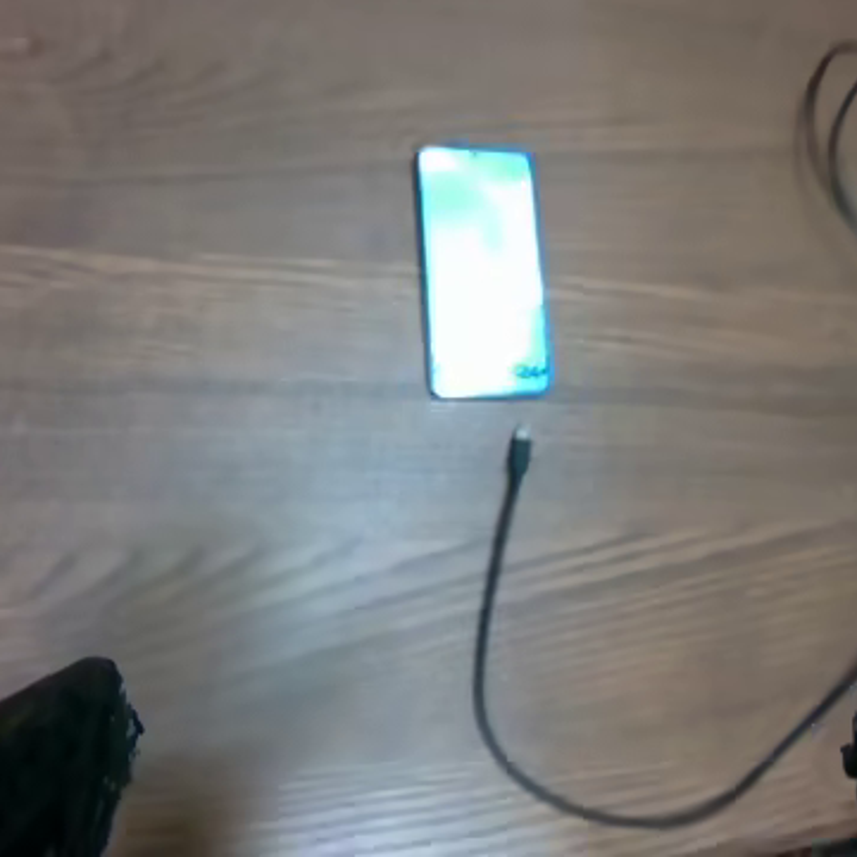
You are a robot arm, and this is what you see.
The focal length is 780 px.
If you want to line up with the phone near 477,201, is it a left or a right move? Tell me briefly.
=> The phone near 477,201 lies to the gripper's left.
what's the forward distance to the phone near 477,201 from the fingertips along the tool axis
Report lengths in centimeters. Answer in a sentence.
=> Looking down the gripper's axis, the fingertips are behind the phone near 477,201 by 41.8 centimeters.
